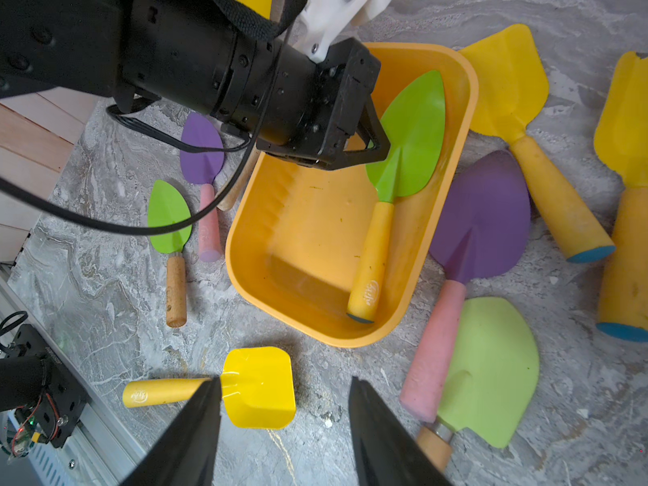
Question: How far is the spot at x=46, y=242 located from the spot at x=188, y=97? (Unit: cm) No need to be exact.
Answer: Around 53 cm, point to point.

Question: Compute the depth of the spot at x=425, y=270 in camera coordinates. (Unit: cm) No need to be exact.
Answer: Approximately 27 cm.

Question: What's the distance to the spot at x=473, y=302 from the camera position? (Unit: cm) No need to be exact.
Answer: Roughly 25 cm.

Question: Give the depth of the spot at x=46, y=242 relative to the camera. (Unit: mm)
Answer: Estimated at 425 mm.

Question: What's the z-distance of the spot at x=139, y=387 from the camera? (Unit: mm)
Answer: Roughly 278 mm from the viewpoint.

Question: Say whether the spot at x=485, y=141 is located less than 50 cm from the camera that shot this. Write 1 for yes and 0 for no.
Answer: 1

